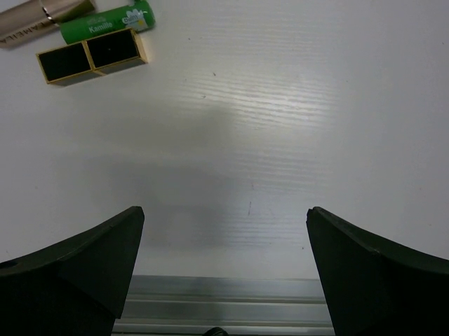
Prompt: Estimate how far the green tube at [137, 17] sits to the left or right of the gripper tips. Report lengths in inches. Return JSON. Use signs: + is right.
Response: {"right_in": -2.5}

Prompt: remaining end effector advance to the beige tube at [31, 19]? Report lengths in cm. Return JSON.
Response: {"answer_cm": 13.4}

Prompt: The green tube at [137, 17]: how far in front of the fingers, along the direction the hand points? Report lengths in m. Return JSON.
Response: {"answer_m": 0.139}

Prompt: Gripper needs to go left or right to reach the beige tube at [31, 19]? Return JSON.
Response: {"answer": "left"}

